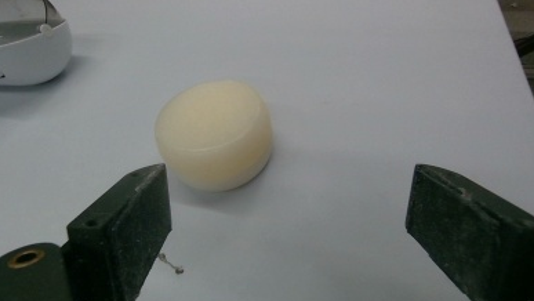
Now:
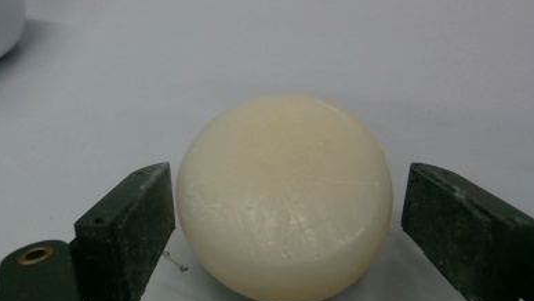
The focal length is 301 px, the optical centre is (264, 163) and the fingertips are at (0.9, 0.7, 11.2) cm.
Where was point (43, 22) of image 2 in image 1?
[82, 57]
